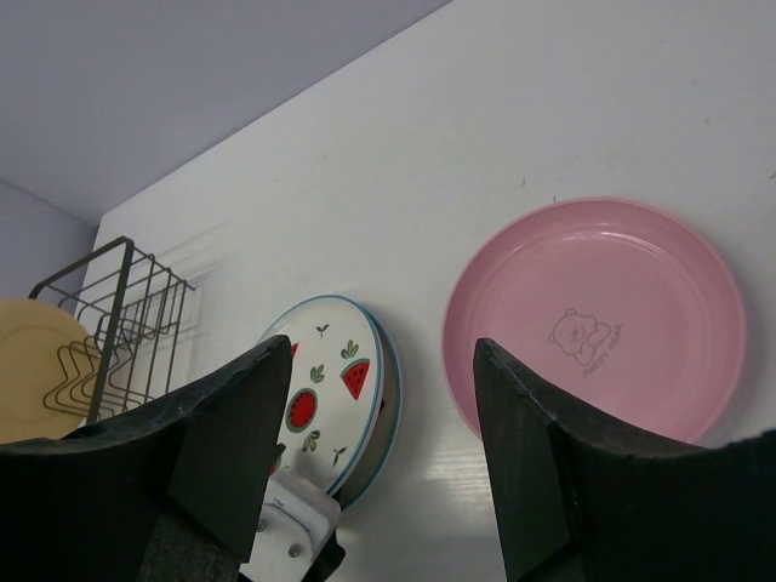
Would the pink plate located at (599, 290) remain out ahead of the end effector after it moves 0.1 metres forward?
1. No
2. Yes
2. Yes
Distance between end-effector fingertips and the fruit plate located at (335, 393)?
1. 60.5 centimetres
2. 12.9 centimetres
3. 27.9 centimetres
3. 27.9 centimetres
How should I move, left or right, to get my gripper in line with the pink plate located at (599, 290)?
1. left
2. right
2. right
